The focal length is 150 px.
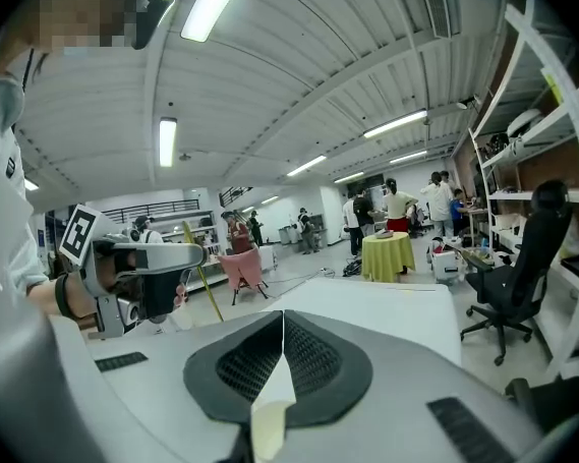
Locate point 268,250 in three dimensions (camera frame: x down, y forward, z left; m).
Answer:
(0.539, 4.226, 0.594)

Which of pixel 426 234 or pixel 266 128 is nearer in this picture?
pixel 266 128

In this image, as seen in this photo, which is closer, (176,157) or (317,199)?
(176,157)

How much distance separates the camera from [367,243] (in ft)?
6.03

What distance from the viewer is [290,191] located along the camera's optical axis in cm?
519.8

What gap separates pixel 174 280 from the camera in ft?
0.53

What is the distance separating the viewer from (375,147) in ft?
13.32

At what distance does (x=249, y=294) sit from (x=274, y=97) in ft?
10.81

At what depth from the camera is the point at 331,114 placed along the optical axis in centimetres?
243.1

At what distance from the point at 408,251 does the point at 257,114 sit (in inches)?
116.00

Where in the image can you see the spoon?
[203,273]

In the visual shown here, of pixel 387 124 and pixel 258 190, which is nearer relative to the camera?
pixel 387 124

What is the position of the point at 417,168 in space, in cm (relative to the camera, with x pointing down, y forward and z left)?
(-231.4, 448.3, -466.7)

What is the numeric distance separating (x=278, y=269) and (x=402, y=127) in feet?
15.89

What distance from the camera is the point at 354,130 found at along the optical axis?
3090mm

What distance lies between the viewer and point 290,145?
3382 mm

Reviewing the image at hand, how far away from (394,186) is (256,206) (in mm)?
4305

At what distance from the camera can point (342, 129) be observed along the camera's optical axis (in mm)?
3006
